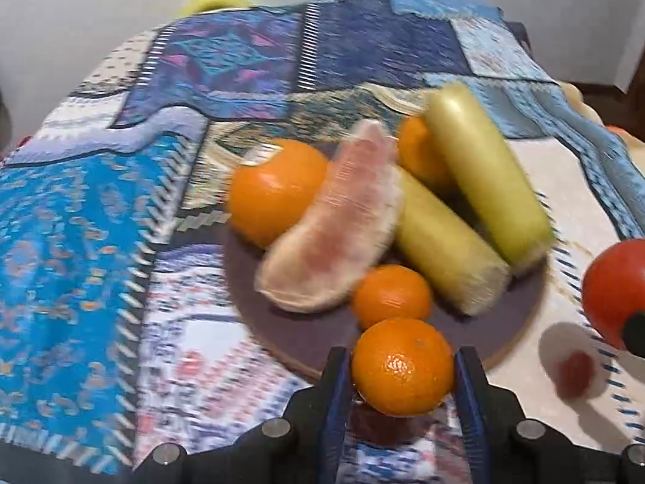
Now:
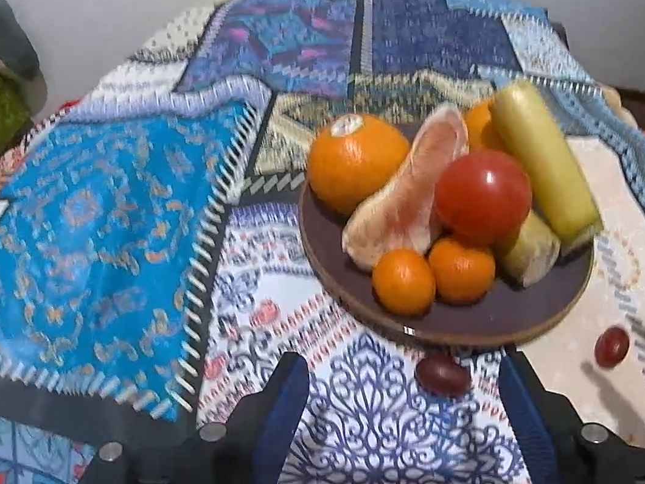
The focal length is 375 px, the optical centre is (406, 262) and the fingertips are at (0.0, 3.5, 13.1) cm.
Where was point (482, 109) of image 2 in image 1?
[417, 121]
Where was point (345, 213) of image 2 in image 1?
[265, 250]
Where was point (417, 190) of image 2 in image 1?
[337, 219]
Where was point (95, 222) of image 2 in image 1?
[34, 272]
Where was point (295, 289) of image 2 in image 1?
[220, 336]
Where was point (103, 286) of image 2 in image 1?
[43, 339]
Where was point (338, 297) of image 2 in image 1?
[261, 343]
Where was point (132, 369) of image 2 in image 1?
[71, 425]
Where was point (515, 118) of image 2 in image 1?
[451, 128]
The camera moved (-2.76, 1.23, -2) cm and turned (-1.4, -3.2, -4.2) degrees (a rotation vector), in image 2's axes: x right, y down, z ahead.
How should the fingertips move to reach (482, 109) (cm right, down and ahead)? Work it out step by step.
Same point in image 1: (417, 121)
Lens distortion: too large to triangulate
Estimated depth ≈ 24.7 cm
Right of the camera ≈ 5.4 cm
Down from the camera ≈ -10.9 cm
Offset = (right, down, depth) - fingertips = (5.4, -10.9, 24.7) - (0.0, 3.5, 13.1) = (5.4, -14.4, 11.6) cm
Would closing now pinch that exact spot? no
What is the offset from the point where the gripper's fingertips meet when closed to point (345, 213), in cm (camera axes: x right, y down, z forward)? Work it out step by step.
Same point in image 1: (265, 250)
Lens distortion: too large to triangulate
Estimated depth ≈ 21.8 cm
Right of the camera = (x - centre x) × depth / focal length = (345 - 406) × 21.8 / 375 = -3.5 cm
Down from the camera = (y - centre y) × depth / focal length = (213 - 262) × 21.8 / 375 = -2.8 cm
Offset = (right, down, depth) - fingertips = (-3.5, -2.8, 21.8) - (0.0, 3.5, 13.1) = (-3.5, -6.3, 8.7) cm
Would closing now pinch that exact spot? no
